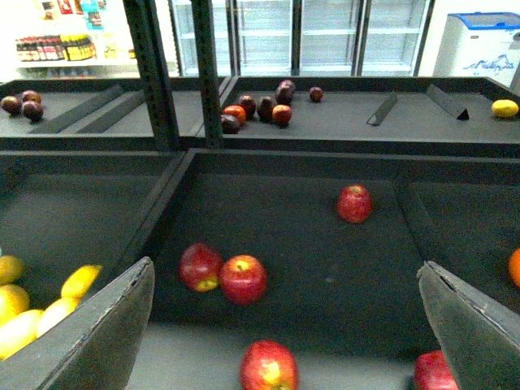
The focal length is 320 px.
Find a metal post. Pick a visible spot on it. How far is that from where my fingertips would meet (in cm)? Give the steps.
Where the fingertips would meet: pixel (285, 271), depth ~ 10.0 cm
Metal post: pixel (147, 73), depth ~ 82.7 cm
Forward = object depth - fingertip depth = 82.7 - 10.0 = 72.7 cm
Right of the fingertips ~ -29.8 cm
Down from the fingertips ~ -34.5 cm
Straight-line distance = sqrt(forward**2 + right**2 + down**2) = sqrt(72.7**2 + (-29.8)**2 + (-34.5)**2) = 85.8 cm
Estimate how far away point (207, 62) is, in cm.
84.7
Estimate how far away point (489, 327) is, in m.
0.073
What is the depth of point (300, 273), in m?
0.646
